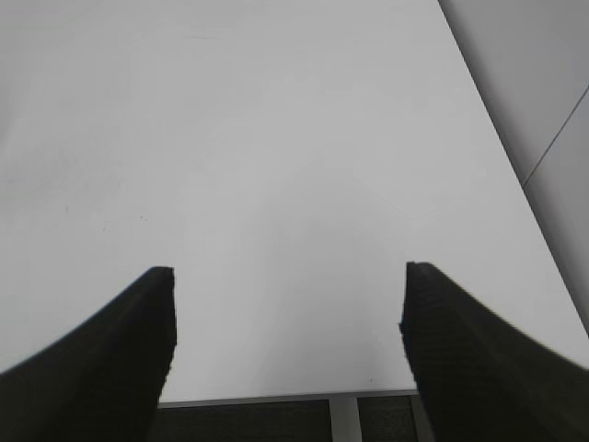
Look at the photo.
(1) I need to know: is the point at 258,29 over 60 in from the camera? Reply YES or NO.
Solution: NO
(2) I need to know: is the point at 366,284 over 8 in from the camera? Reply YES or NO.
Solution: YES
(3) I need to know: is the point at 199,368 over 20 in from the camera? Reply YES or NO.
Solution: NO
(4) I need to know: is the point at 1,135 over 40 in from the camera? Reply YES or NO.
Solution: NO
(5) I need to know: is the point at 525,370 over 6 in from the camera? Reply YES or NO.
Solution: NO
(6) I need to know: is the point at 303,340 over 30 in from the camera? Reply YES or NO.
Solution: NO
